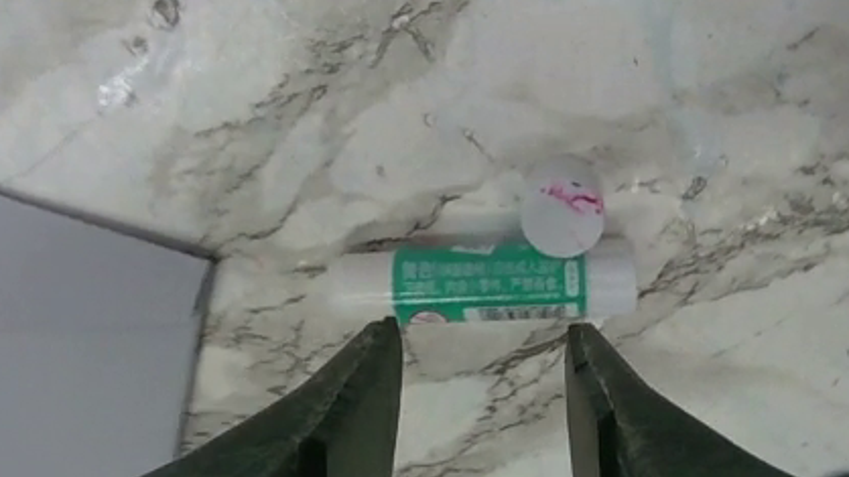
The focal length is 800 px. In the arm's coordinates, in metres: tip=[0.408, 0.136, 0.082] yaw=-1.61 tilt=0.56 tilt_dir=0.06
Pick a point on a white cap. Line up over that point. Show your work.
White cap: pixel (561, 212)
Going straight down, the gripper lands at: (501, 256)
Offset right in the picture ≈ 0.015 m
Offset up in the picture ≈ 0.013 m
Picture right, in the arm's axes = (cos(yaw), sin(yaw)) = (cos(-1.61), sin(-1.61)) = (-0.039, -0.999)
Picture up, in the arm's axes = (-sin(yaw), cos(yaw)) = (0.999, -0.039)
Move = offset right × picture right + offset up × picture up = 0.015 × (-0.039, -0.999) + 0.013 × (0.999, -0.039) = (0.012, -0.015) m
Target = tip + move = (0.408, 0.136) + (0.012, -0.015) = (0.420, 0.121) m
Distance to move = √(0.012² + (-0.015)²) = 0.019 m
Lined up before the move (within 0.02 m)? 0.019 < 0.02, so yes
